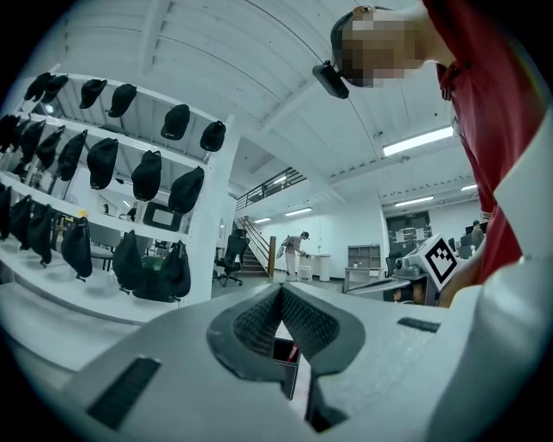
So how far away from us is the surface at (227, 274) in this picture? I'd estimate 244.5 centimeters.
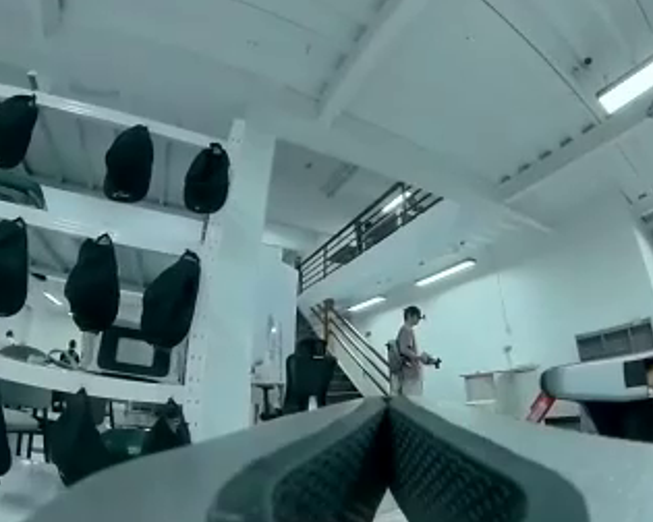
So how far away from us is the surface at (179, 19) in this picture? I'd estimate 155.2 centimeters.
